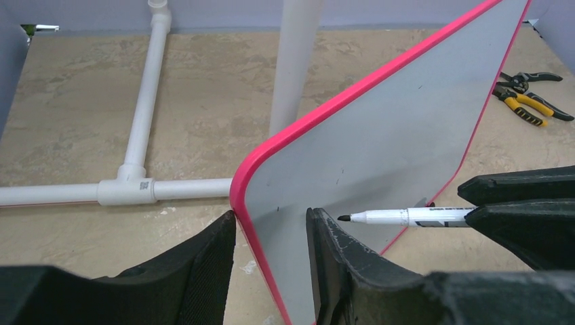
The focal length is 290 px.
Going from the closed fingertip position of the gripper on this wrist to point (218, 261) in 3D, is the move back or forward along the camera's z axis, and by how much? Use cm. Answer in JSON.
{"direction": "back", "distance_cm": 4.1}

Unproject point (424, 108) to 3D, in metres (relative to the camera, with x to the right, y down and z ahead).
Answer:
(0.108, -0.046, 0.236)

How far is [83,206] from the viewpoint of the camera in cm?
38.0

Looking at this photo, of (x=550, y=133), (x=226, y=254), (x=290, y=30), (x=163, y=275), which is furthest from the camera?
(x=550, y=133)

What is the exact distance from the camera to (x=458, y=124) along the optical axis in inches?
12.87

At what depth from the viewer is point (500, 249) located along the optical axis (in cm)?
42.6

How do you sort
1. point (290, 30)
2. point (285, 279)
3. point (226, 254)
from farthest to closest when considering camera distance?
point (285, 279)
point (290, 30)
point (226, 254)

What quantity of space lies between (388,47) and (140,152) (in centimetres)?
52.7

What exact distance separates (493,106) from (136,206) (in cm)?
66.0

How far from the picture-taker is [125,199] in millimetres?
370

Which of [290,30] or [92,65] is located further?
[92,65]

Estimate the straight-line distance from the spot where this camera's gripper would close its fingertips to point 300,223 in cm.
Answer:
4.3

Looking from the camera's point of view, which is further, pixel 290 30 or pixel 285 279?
pixel 285 279

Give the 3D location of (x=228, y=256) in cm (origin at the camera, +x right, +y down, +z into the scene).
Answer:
(-2.7, 3.9, 12.5)

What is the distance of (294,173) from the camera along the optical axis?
15.7 cm

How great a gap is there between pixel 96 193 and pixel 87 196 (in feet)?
0.040

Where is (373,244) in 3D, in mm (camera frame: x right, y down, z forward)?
(92, 90, 330)

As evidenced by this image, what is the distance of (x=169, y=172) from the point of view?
0.419m

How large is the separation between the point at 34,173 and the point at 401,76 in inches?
18.73

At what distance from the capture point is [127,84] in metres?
0.487

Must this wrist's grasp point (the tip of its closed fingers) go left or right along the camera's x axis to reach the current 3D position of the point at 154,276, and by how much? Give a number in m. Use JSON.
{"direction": "left", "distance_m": 0.024}

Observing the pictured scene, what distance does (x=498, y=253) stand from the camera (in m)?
0.423

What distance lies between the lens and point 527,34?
718 millimetres

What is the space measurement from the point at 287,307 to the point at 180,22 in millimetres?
568

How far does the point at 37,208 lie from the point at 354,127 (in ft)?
1.391

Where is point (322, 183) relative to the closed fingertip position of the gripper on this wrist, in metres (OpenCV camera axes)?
(0.027, -0.013, 0.034)

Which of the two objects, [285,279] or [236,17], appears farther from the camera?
[236,17]
